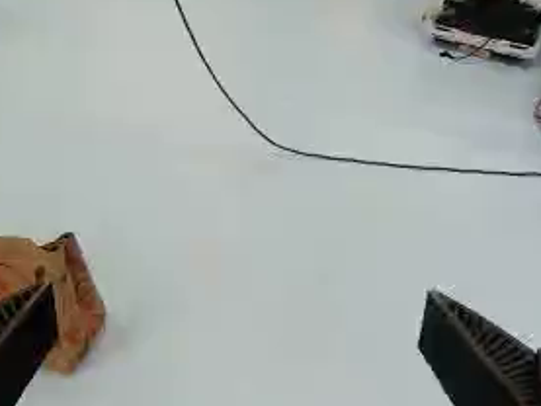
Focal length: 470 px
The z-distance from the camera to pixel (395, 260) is 1.39 m.
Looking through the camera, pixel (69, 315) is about 1.01 m away.
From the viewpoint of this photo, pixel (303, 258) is 1.38 m away.
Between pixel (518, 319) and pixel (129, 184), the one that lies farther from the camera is pixel (129, 184).
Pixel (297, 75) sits 2.26 m from the camera.
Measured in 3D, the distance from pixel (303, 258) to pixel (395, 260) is 0.26 m.
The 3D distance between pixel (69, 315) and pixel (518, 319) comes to 1.09 m.
